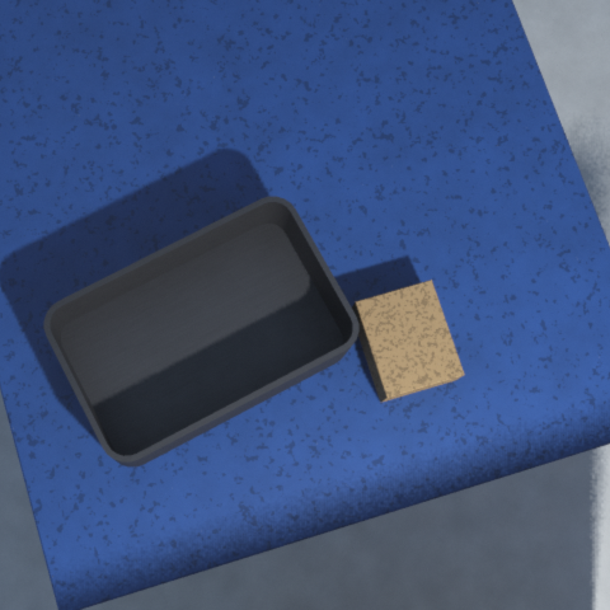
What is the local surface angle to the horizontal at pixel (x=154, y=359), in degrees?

About 0°.

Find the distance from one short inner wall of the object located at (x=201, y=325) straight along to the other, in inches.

About 11.0 in.

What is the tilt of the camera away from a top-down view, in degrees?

About 13°.

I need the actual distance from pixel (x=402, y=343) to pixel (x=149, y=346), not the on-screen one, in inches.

About 10.8 in.

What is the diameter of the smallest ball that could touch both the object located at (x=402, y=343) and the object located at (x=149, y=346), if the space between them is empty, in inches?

About 0.5 in.

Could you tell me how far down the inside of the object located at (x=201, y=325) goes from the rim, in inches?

About 3.1 in.

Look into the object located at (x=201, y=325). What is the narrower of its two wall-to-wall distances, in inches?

About 6.7 in.

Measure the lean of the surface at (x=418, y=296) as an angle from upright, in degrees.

About 90°.

